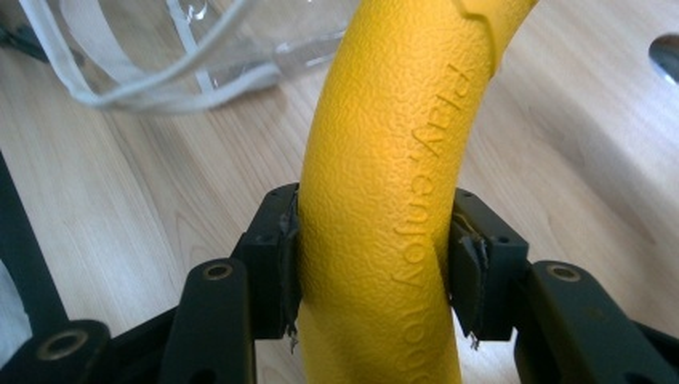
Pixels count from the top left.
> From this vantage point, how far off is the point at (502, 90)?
Roughly 28.5 cm.
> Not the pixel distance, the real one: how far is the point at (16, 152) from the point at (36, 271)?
Roughly 10.2 cm.
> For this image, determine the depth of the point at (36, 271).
Roughly 25.7 cm.
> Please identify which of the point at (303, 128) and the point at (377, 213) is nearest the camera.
The point at (377, 213).
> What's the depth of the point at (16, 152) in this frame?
Roughly 28.2 cm.
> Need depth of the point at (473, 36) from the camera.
Roughly 7.3 cm.
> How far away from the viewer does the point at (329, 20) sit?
Roughly 30.4 cm.
